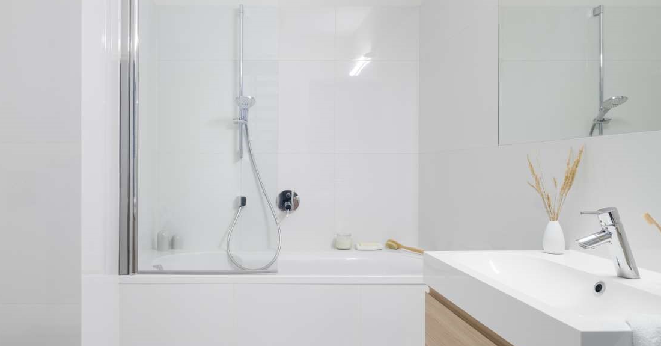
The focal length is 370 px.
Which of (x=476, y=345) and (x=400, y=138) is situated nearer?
(x=476, y=345)

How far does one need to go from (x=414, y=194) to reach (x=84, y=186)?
188cm

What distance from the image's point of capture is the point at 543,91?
128cm

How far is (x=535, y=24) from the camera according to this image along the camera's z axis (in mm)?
1320

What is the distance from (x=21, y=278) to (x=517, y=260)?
1595 mm

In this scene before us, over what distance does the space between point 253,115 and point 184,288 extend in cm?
84

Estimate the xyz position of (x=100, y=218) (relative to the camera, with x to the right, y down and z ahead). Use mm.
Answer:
(-902, 179, 1440)

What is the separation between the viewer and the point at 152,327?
5.29 ft

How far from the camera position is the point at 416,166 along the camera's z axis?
2506 mm

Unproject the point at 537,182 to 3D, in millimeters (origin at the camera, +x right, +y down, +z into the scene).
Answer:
(663, 29, 1184)

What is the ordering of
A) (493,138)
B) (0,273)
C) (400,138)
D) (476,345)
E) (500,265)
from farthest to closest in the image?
1. (400,138)
2. (493,138)
3. (0,273)
4. (500,265)
5. (476,345)

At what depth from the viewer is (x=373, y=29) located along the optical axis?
2.49 meters

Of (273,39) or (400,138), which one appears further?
(400,138)

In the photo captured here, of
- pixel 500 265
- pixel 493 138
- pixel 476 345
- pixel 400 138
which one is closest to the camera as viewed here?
pixel 476 345

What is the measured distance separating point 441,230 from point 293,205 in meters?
0.94

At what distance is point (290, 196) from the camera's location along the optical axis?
2415mm

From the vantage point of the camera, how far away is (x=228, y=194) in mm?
1694

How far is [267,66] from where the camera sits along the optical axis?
1721mm

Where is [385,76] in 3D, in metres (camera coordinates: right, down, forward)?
(0.37, -0.65, 2.50)

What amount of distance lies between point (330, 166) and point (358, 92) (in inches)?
21.0

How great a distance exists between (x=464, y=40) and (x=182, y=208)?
1602mm

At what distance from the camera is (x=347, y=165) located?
248 cm

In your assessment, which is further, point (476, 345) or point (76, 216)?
point (76, 216)
